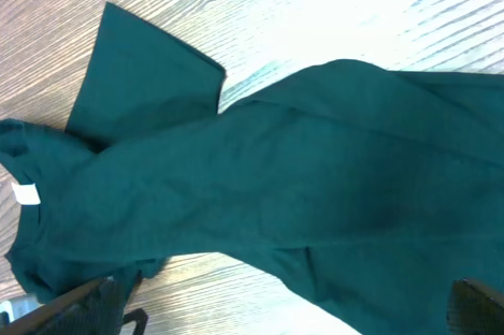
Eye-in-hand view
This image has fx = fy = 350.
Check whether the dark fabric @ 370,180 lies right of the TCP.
yes
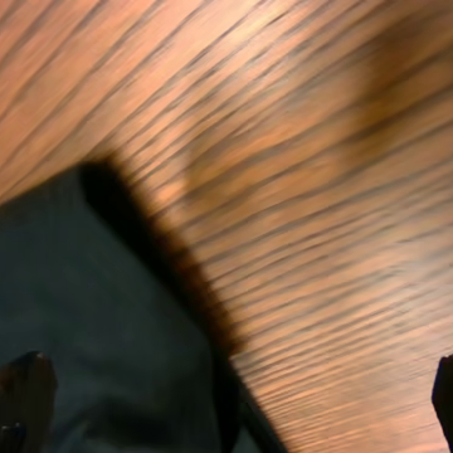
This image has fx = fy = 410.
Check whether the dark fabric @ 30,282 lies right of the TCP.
no
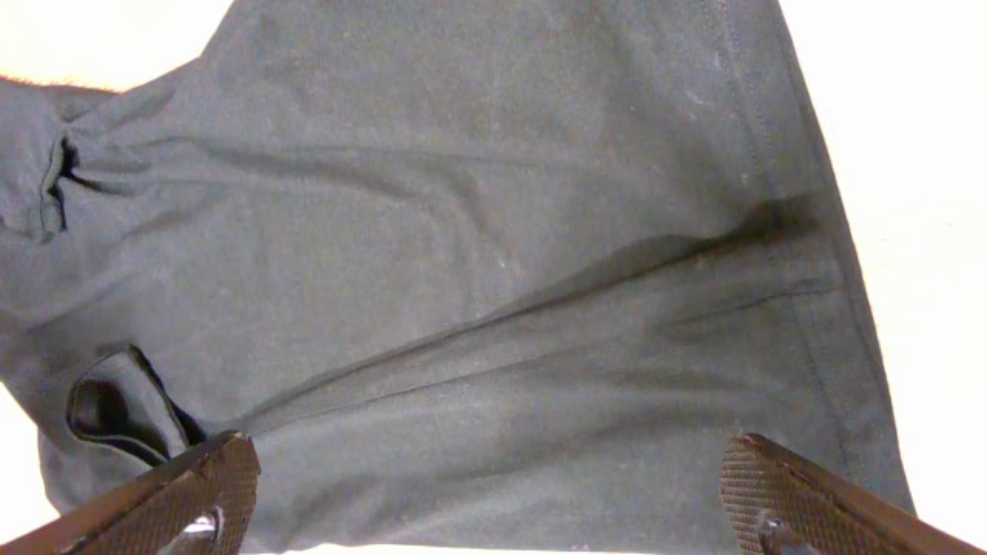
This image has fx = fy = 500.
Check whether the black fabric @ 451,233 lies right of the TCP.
no
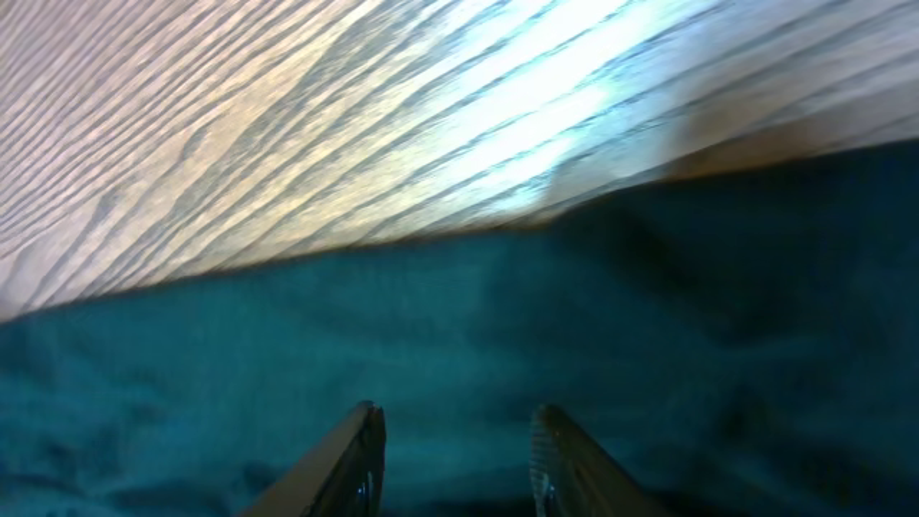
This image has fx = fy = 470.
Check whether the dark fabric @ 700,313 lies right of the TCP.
yes
